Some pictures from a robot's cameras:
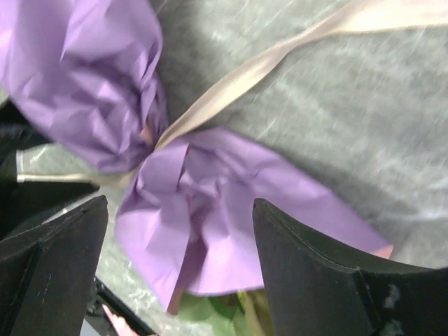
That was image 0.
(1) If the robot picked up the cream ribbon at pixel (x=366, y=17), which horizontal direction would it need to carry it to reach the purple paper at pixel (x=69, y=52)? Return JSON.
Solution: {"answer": "left"}
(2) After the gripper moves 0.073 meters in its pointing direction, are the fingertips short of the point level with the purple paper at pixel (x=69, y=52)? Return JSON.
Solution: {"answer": true}
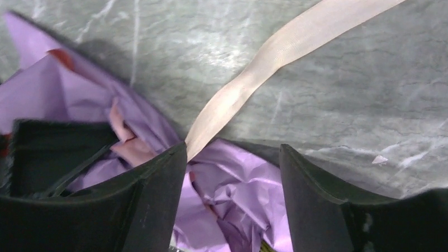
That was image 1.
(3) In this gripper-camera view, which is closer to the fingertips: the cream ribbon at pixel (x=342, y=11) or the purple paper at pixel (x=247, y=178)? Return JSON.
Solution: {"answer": "purple paper"}
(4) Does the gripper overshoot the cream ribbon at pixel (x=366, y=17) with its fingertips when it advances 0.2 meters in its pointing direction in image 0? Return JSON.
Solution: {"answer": true}
